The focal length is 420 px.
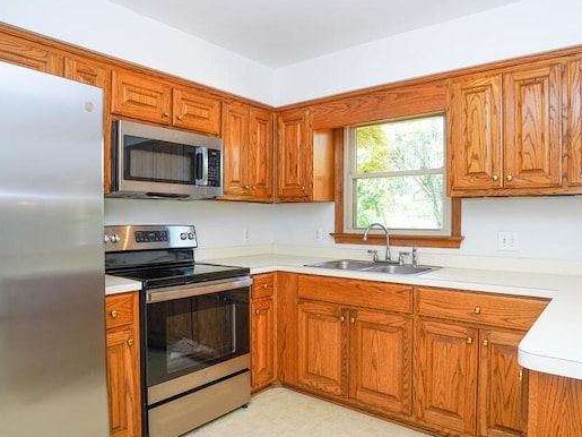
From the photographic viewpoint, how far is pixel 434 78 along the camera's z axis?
2543 mm

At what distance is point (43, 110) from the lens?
165 cm

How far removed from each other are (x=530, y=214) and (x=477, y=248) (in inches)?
14.7

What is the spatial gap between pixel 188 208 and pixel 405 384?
1.90 metres

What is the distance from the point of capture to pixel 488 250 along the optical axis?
257 centimetres

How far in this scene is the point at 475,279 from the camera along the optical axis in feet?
7.17

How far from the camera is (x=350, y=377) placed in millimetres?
2624

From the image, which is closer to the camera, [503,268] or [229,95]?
[503,268]

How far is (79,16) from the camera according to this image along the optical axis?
2.28 meters

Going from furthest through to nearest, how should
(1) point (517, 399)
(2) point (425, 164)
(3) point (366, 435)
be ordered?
1. (2) point (425, 164)
2. (3) point (366, 435)
3. (1) point (517, 399)

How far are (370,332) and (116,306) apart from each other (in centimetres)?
144

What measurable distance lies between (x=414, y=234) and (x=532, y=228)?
0.77m

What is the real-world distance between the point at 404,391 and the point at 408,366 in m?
0.16

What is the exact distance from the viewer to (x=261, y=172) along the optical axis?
325 cm

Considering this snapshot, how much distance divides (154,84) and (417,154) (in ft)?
5.96

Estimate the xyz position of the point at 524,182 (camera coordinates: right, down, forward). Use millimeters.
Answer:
(1268, -192, 2192)

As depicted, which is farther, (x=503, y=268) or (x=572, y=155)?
(x=503, y=268)

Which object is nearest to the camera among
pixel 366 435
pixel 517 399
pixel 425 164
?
pixel 517 399

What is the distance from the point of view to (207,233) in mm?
3225

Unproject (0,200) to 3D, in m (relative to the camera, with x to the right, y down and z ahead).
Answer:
(-1.02, -0.06, 1.54)

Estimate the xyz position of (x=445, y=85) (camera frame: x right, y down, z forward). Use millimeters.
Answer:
(941, -803, 2498)

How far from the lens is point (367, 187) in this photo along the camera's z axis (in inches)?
129

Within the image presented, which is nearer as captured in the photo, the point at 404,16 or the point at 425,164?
the point at 404,16
